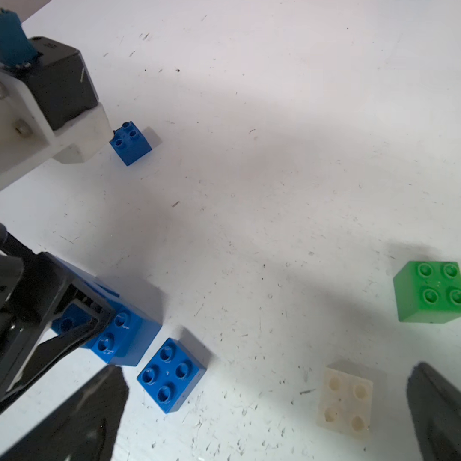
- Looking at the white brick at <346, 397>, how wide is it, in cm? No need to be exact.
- 3 centimetres
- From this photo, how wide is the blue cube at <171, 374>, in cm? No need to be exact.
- 3 centimetres
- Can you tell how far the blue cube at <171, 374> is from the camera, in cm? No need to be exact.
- 20 centimetres
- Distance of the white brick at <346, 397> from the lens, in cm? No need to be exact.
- 18 centimetres
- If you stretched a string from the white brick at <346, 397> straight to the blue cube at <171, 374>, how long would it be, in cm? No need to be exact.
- 12 centimetres
